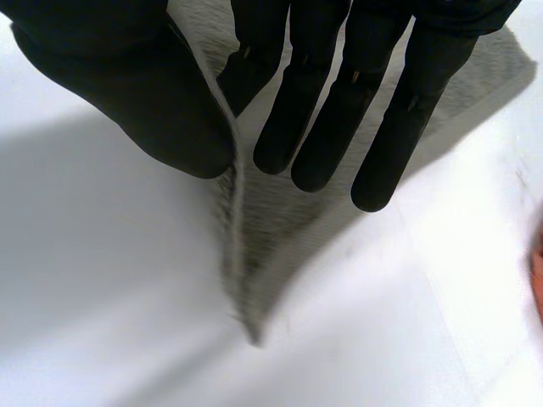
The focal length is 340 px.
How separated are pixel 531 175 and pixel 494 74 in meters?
0.10

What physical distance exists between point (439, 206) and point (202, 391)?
0.650 feet

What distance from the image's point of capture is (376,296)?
0.20 m

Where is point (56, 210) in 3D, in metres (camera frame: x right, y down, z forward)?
(-0.092, 0.004, 0.144)

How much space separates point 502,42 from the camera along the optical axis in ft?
1.07

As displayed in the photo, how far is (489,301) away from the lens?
24.9 centimetres

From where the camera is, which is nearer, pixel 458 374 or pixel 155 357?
pixel 155 357

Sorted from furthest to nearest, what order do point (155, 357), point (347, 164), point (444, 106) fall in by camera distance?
point (444, 106), point (347, 164), point (155, 357)

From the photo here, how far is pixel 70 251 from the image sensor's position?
144mm

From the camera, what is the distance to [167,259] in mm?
158

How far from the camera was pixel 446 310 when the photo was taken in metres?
0.23

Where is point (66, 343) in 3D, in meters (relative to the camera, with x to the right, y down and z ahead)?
(-0.086, 0.061, 0.141)

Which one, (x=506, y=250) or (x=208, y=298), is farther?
(x=506, y=250)

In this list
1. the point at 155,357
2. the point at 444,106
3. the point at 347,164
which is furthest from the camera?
the point at 444,106

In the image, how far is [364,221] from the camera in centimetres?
20.9

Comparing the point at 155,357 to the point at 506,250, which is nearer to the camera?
the point at 155,357

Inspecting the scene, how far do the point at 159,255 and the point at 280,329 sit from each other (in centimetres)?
7.3

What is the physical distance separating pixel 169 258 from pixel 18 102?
97 mm

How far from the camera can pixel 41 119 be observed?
0.15 metres

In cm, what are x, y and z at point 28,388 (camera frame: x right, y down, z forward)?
(-9.8, 7.7, 13.5)

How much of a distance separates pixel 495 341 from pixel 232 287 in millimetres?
210

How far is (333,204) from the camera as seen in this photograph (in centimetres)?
20.1

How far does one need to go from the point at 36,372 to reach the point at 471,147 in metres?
0.32
